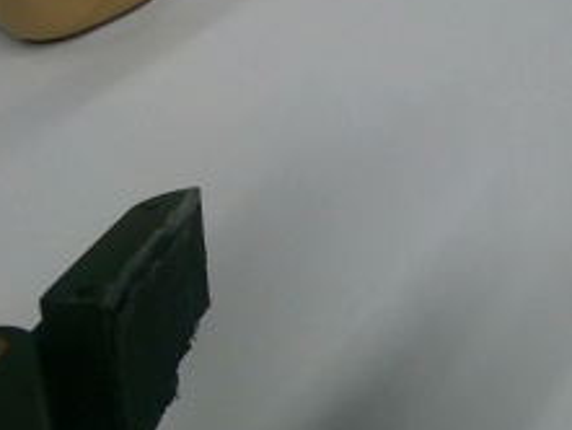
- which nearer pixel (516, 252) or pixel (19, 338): pixel (19, 338)
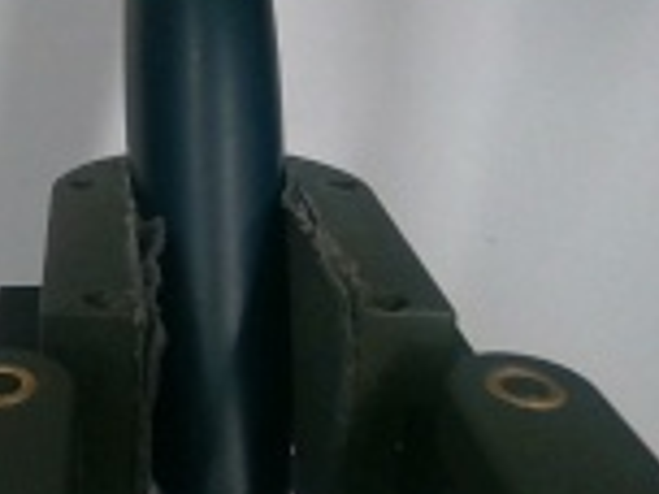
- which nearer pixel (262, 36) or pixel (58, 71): pixel (262, 36)
